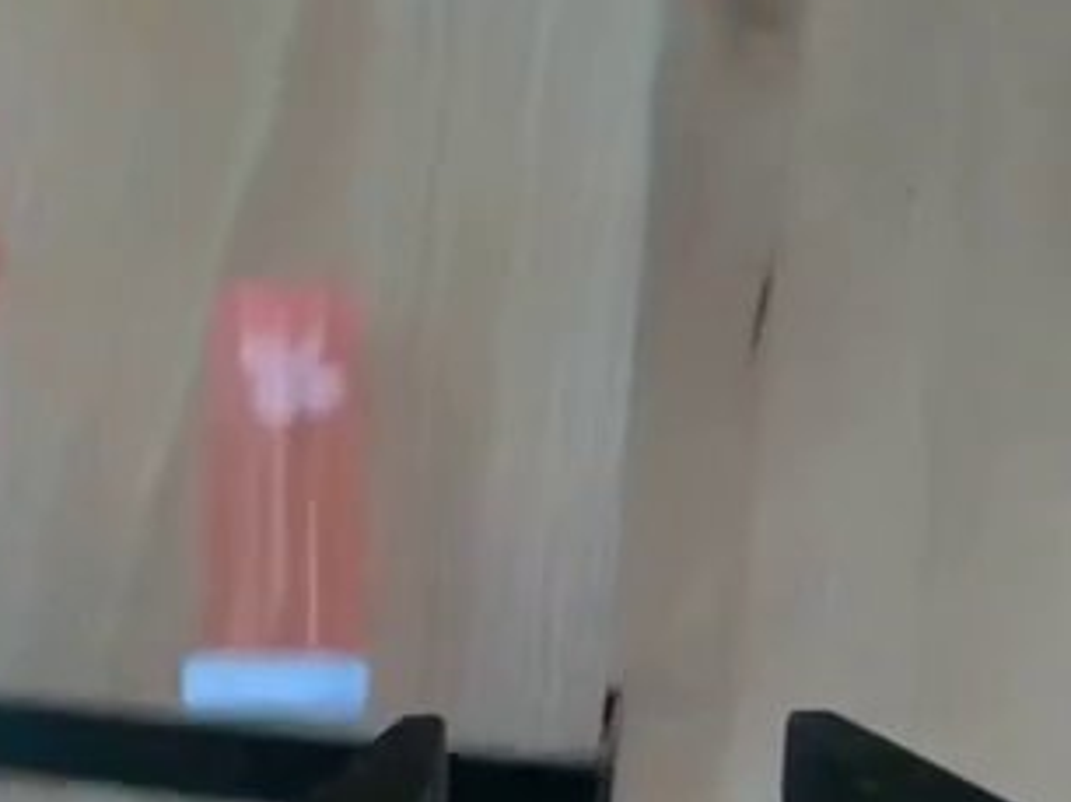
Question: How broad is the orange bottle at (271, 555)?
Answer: 2.5 centimeters or so.

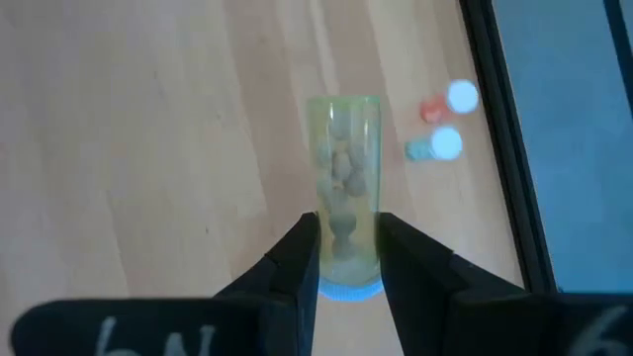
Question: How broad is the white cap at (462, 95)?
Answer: 2.6 centimeters or so.

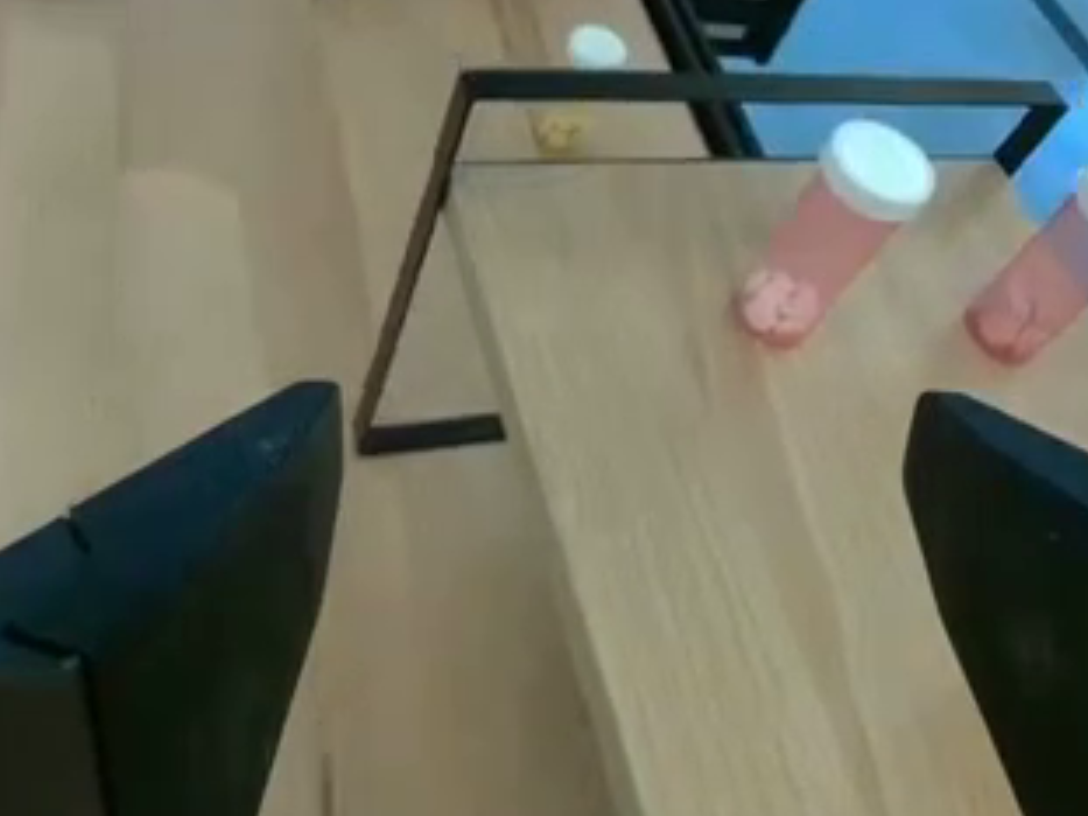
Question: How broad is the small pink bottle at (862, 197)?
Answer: 2.3 centimeters or so.

